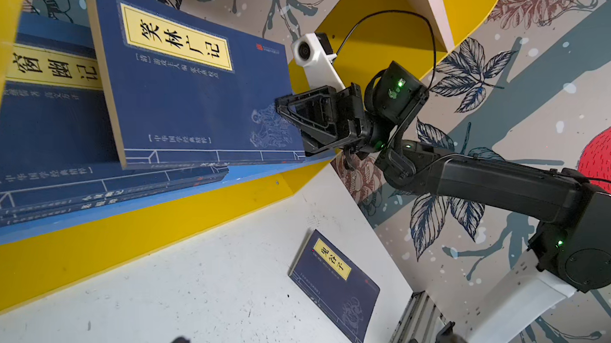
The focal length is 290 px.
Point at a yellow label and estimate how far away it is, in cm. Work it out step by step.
Pixel: (156, 34)
Edges: (123, 23), (230, 60)
Size in the image = sqrt((230 - 123)^2 + (60 - 23)^2) = 113 px
Physical size ≈ 8.8 cm
Distance = focal length * physical size / size in the image = 290 * 8.8 / 113 = 22.6 cm
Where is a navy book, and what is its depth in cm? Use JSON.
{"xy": [194, 77], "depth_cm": 24.4}
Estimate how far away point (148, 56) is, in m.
0.21
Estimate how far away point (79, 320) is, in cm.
28.9
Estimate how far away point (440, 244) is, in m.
0.81
